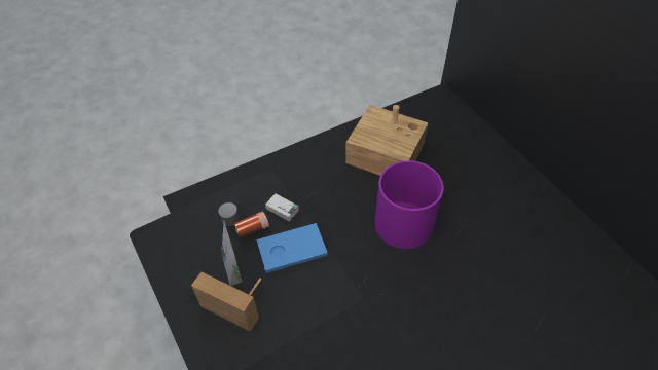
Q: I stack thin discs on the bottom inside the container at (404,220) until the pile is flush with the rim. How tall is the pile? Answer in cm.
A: 12.3
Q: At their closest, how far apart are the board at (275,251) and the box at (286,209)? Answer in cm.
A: 2.7
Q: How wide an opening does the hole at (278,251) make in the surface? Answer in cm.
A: 2.9
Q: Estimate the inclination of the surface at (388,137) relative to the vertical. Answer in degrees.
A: 90
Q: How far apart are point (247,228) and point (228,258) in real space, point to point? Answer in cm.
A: 8.7
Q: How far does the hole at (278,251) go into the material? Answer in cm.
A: 0.4
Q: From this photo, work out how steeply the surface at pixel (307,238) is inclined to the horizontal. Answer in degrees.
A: 0
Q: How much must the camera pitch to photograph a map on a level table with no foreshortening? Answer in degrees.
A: 39
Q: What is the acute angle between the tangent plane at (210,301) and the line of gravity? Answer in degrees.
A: 0
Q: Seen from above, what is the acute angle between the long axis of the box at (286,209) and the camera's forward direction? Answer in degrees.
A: 56
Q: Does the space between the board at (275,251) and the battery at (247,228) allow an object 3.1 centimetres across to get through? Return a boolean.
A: False
